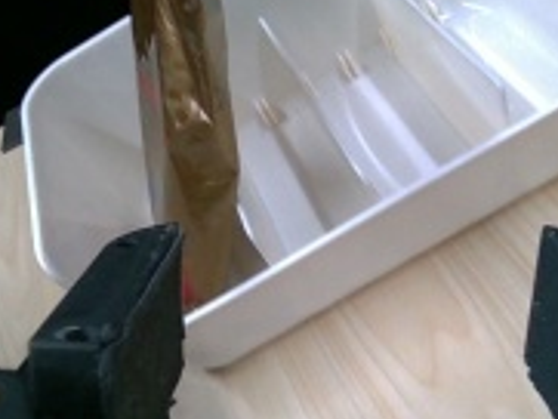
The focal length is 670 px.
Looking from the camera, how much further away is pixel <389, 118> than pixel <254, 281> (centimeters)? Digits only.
9.0
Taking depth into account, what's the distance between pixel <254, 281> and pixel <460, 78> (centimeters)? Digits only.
12.1
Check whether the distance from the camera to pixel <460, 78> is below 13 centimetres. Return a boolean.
False
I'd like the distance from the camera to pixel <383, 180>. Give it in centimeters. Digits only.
31.2
